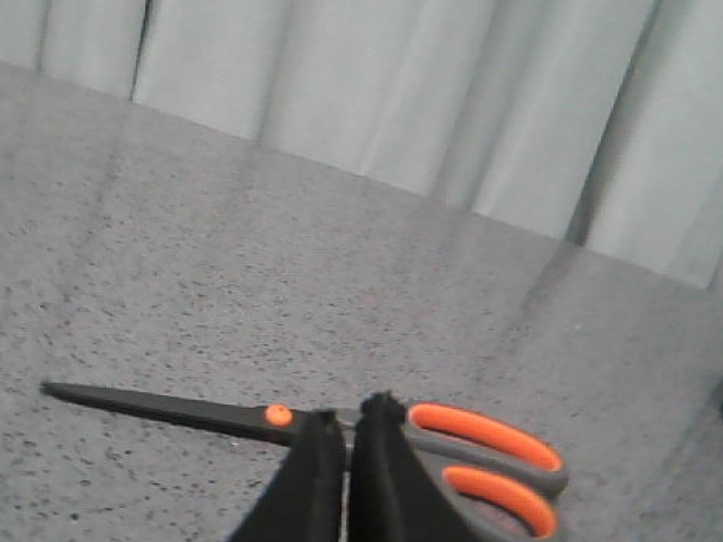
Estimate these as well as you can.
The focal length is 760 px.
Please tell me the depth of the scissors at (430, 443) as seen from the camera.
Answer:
Around 29.6 cm.
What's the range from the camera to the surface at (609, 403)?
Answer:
Around 41.3 cm.
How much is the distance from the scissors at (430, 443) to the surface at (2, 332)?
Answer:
Around 16.4 cm.
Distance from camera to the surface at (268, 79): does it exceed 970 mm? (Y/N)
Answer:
N.
